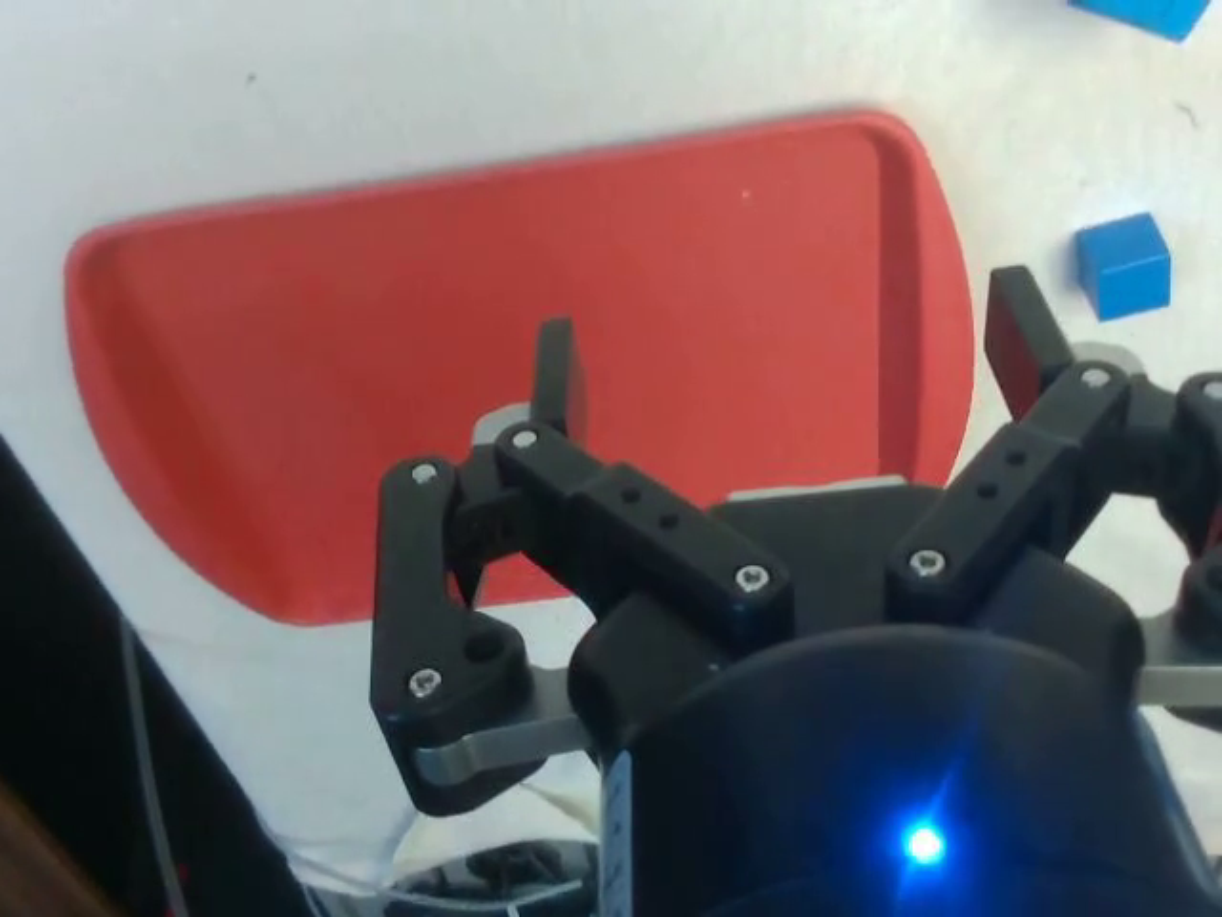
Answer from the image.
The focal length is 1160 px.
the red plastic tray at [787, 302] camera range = 514 millimetres
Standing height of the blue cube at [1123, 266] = 29 millimetres
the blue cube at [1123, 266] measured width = 37 millimetres
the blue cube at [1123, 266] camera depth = 472 millimetres
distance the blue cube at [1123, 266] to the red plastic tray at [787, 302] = 135 millimetres
